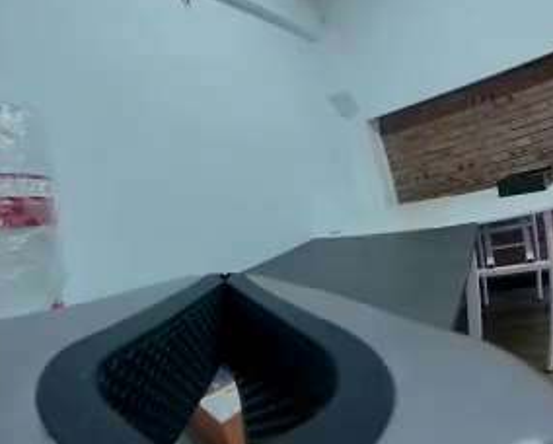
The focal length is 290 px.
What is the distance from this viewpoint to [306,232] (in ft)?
4.929

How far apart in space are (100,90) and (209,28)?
0.636 metres

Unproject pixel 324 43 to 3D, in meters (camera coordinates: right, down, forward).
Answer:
(0.374, -1.229, 1.826)

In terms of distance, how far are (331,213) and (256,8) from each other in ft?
4.010

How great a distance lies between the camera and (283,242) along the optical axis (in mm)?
1365

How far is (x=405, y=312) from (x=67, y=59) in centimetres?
111.6

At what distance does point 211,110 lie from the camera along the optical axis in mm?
1092

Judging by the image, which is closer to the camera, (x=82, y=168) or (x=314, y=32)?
(x=82, y=168)

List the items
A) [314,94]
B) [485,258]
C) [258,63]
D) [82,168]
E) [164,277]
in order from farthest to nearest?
[314,94] → [258,63] → [485,258] → [164,277] → [82,168]

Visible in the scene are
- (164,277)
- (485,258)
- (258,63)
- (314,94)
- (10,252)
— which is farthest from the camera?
(314,94)

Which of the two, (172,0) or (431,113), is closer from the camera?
(172,0)

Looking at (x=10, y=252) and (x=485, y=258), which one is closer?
(x=10, y=252)

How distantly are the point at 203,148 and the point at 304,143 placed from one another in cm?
67.5

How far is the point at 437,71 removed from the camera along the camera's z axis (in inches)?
60.75

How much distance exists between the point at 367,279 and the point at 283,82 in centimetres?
111.6

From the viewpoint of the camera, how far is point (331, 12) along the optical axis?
179.5 centimetres

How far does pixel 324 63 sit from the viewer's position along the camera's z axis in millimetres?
1842

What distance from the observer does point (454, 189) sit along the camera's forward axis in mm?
1786

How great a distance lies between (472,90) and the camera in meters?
1.547

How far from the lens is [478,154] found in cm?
164.1

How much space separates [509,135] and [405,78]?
717 mm

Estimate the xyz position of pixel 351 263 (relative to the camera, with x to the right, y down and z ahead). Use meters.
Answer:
(0.243, 0.140, 0.993)

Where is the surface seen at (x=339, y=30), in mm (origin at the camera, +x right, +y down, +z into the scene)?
(499, -1336, 1808)
